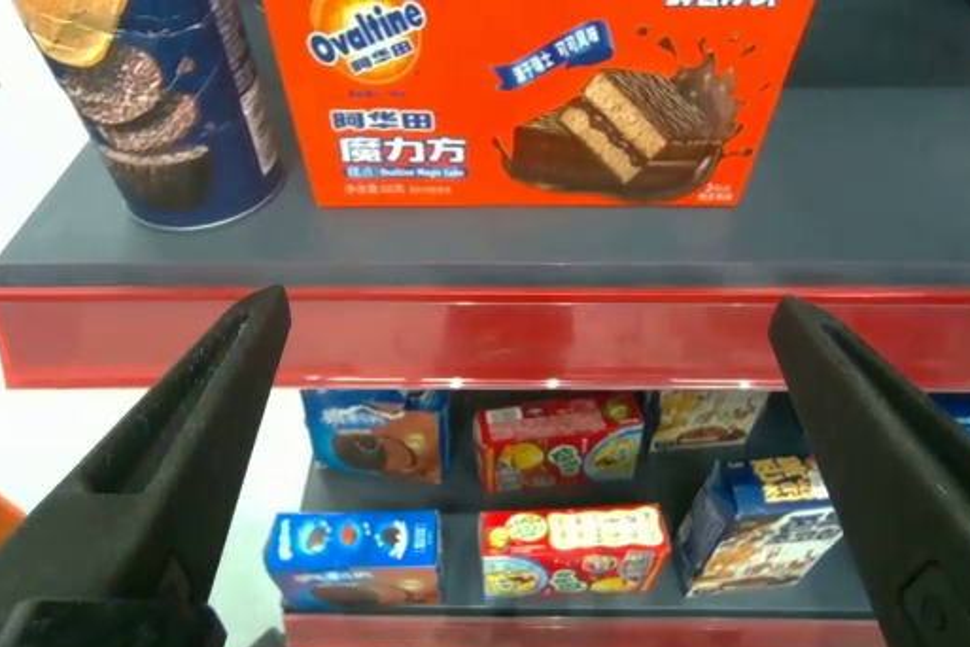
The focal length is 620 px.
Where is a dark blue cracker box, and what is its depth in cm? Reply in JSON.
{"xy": [352, 560], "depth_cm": 48.3}
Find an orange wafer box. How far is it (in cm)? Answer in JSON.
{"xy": [500, 103], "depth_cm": 22.0}
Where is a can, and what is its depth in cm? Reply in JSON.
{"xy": [150, 59], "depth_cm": 20.4}
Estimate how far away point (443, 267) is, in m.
0.232
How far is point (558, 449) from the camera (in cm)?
57.2
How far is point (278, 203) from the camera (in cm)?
25.7
